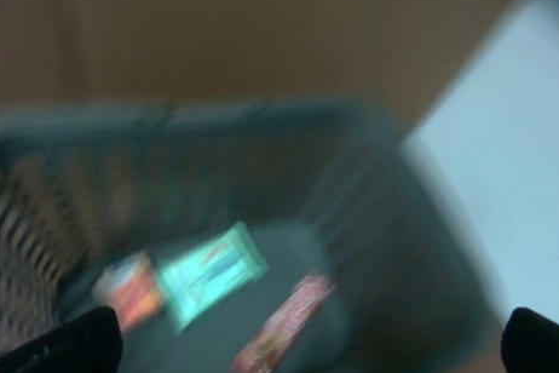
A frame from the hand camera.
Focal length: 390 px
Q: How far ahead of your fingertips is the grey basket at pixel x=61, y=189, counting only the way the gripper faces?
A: approximately 26cm
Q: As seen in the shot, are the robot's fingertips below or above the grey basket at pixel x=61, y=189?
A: below
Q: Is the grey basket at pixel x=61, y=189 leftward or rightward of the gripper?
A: left
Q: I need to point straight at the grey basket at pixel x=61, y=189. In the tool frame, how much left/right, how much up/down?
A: 23cm to the left, 9cm down
